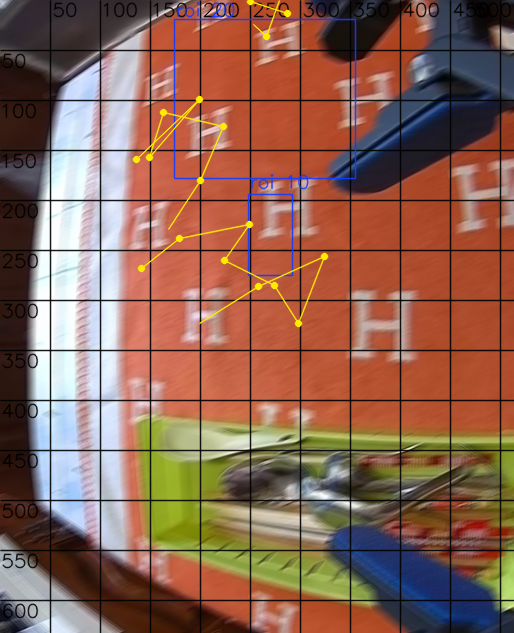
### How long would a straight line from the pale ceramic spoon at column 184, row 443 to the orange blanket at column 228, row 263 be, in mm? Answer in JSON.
{"answer_mm": 152}

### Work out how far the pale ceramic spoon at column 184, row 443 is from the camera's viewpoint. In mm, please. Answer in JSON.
{"answer_mm": 313}

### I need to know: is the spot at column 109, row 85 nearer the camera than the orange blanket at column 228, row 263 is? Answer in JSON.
{"answer": false}

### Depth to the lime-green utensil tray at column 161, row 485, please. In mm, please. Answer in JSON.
{"answer_mm": 320}

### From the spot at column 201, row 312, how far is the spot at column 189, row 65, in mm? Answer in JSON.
{"answer_mm": 271}

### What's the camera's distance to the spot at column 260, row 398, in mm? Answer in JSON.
{"answer_mm": 307}

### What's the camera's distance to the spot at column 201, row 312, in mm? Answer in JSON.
{"answer_mm": 341}

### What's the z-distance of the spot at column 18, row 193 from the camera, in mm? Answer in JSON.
{"answer_mm": 887}

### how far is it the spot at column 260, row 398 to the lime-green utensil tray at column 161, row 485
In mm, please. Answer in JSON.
{"answer_mm": 120}

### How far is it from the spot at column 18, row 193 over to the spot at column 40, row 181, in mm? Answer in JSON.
{"answer_mm": 68}

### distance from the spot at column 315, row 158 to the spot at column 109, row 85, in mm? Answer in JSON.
{"answer_mm": 332}

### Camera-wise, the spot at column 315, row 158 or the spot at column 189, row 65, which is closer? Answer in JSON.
{"answer": "spot at column 315, row 158"}

